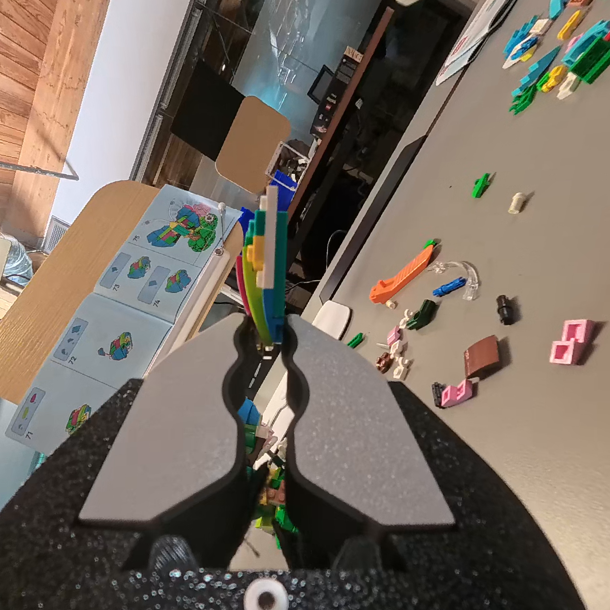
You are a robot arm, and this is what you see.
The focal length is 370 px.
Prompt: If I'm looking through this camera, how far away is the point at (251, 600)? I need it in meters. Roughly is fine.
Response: That's 0.05 m.

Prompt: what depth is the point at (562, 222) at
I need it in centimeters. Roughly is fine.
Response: Estimated at 19 cm.

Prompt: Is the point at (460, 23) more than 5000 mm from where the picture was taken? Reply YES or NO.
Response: NO

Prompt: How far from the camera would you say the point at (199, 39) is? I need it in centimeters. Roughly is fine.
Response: The camera is 364 cm from the point at (199, 39).

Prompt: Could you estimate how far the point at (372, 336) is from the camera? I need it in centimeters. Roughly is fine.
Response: It's roughly 32 cm from the lens.

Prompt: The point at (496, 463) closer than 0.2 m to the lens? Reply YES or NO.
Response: YES

